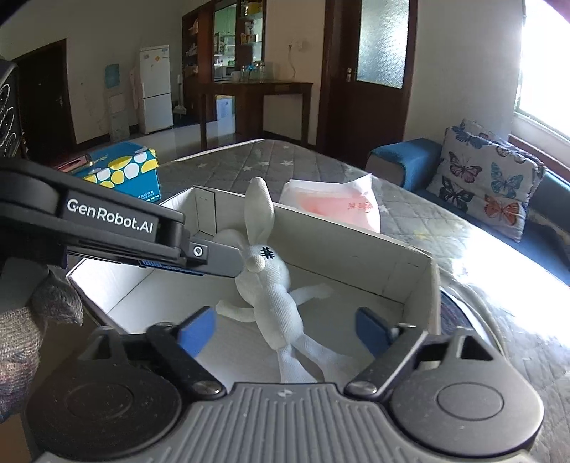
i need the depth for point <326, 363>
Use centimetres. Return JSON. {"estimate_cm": 18.2}
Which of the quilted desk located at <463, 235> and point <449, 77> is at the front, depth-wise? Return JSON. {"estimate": "quilted desk located at <463, 235>"}
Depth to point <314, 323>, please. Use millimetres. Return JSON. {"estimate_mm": 228}
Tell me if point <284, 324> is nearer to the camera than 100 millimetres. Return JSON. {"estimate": false}
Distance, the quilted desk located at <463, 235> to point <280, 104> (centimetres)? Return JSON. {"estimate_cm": 257.2}
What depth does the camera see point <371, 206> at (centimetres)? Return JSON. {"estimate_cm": 30.1}
